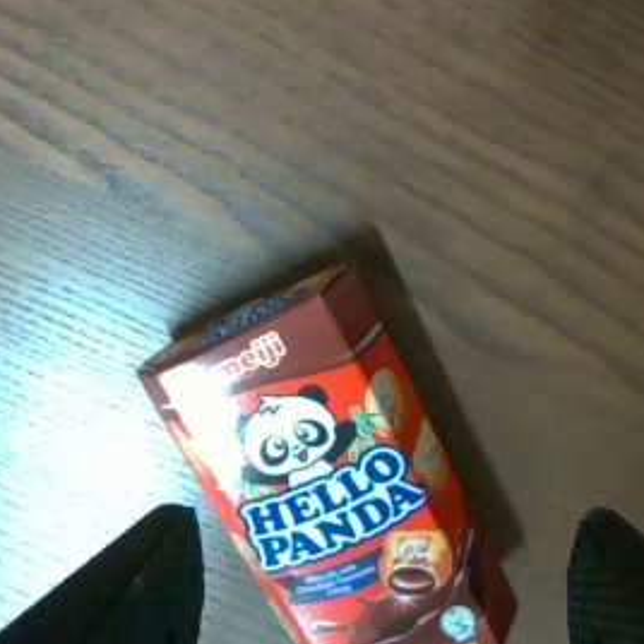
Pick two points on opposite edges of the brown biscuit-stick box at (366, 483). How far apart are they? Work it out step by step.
Actual span ≈ 7.4 cm
Edge pixels: (239, 547), (441, 446)
Span in the image = √((441 - 239)² + (547 - 446)²) = 226 px
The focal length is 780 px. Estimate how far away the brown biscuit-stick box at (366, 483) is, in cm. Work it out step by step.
Depth = focal length · actual span / span in the image = 780 · 7.4 / 226 = 25.5 cm
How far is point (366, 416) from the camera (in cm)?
24.4
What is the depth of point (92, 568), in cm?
7.5
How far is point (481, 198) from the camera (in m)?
0.273
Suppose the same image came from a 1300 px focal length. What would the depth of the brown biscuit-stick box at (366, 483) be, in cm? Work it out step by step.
Depth = focal length · actual span / span in the image = 1300 · 7.4 / 226 = 42.6 cm
